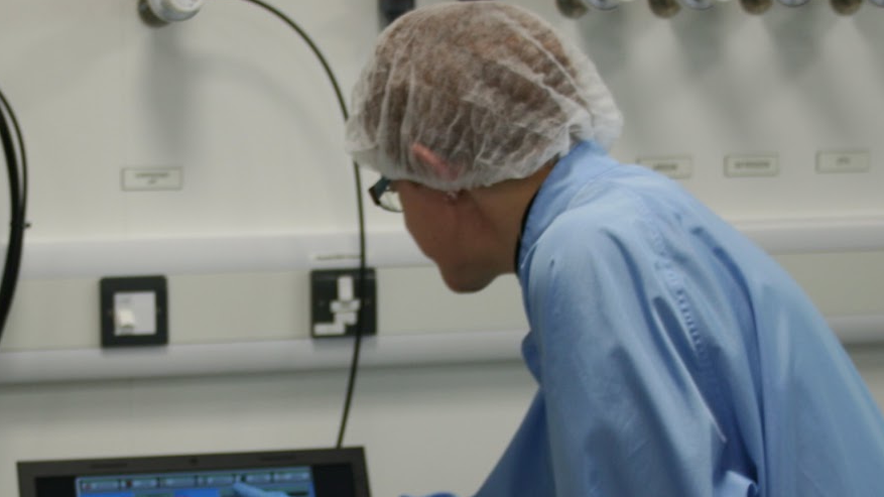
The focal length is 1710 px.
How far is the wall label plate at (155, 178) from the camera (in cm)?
234.2
